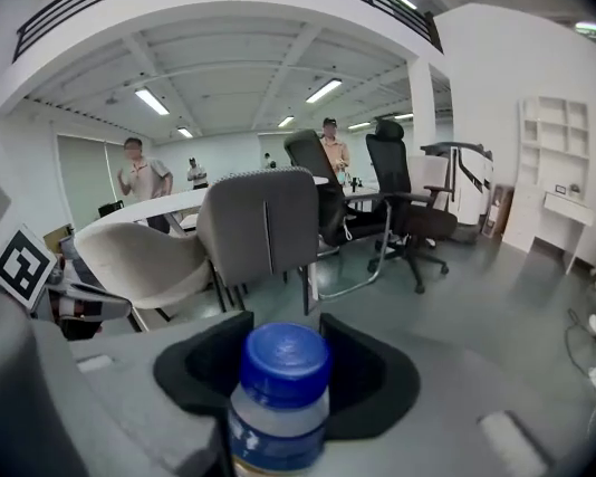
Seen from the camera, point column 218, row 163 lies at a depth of 4.795 m.
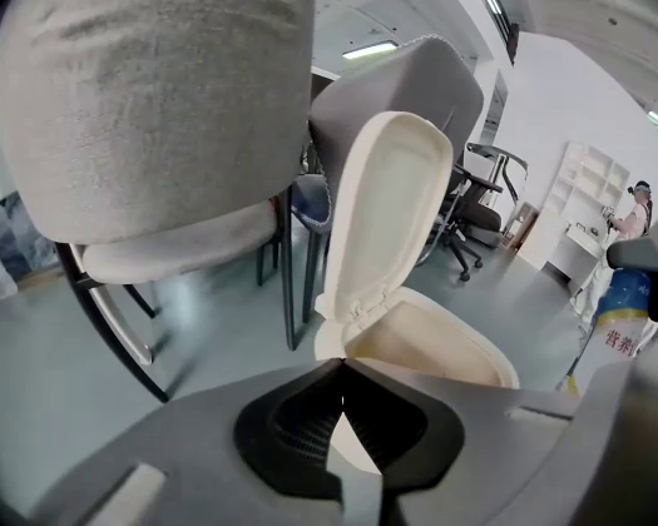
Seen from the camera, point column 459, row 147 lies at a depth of 0.374 m.
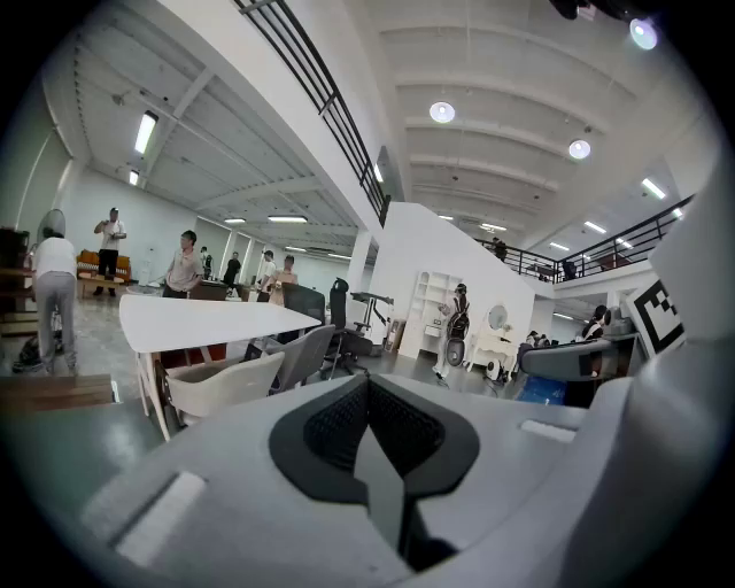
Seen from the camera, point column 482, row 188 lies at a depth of 5.313 m.
